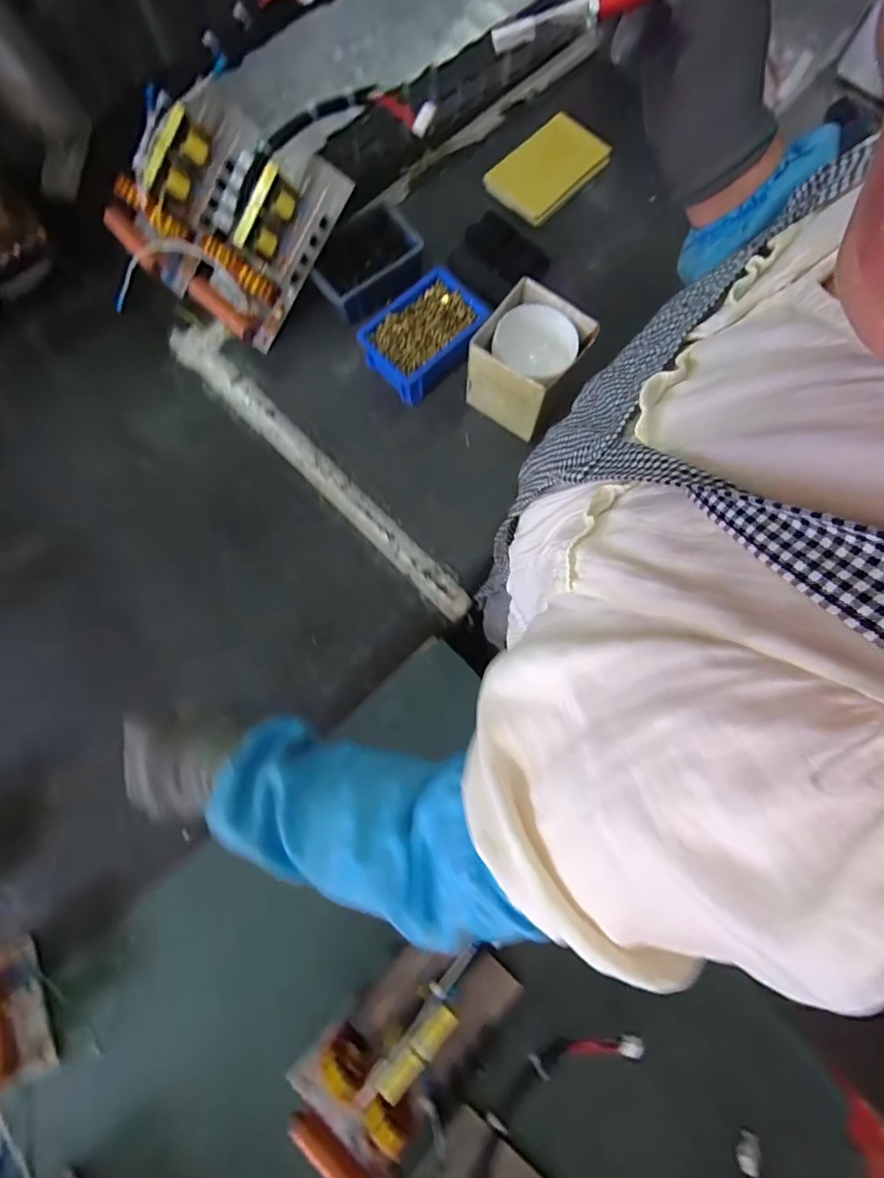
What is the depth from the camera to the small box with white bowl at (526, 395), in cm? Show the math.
Edges: (561, 297), (485, 417)
Real span across the line of sight ≈ 17.0 cm
Apparent span = √((561 − 485)² + (417 − 297)²) = 142 px
Focal length ≈ 460 px
Depth = focal length × real span / apparent span = 460 × 17.0 / 142 = 55.1 cm
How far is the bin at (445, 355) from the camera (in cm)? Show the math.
Edges: (377, 374), (467, 286)
Real span across the line of sight ≈ 16.0 cm
Apparent span = √((467 − 377)² + (374 − 286)²) = 126 px
Depth = focal length × real span / apparent span = 460 × 16.0 / 126 = 58.4 cm
